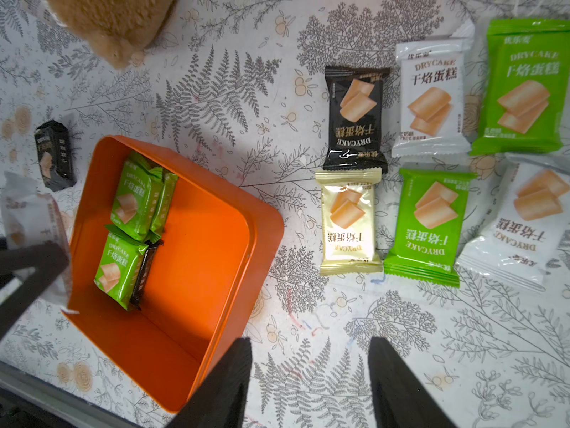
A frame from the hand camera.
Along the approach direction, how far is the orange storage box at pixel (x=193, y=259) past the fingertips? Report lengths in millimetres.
Approximately 152 mm.

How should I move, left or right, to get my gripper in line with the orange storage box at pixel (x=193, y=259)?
Left.

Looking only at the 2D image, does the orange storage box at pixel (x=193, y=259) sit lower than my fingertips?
No.

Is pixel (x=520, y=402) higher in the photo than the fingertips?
No.

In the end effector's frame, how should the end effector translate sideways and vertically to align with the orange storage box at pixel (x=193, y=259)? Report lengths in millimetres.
131 mm left; 73 mm down.

